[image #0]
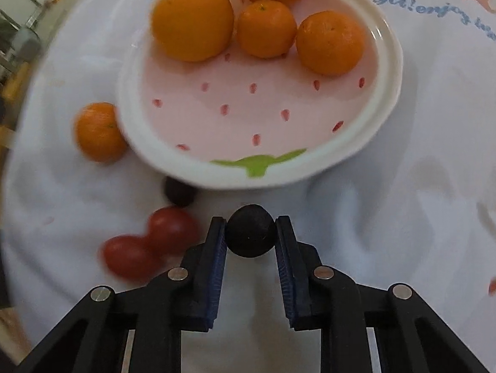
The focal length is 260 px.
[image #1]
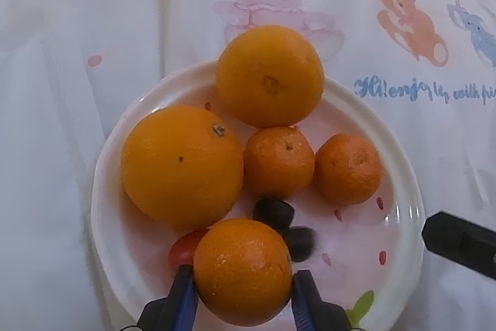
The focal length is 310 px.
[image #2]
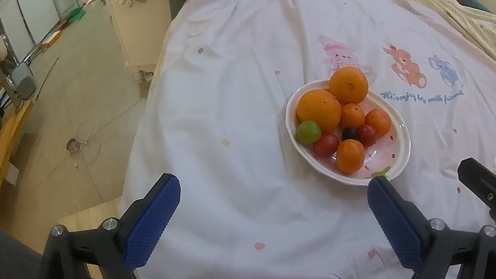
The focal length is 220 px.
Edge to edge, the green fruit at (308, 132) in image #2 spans 3.5 cm.
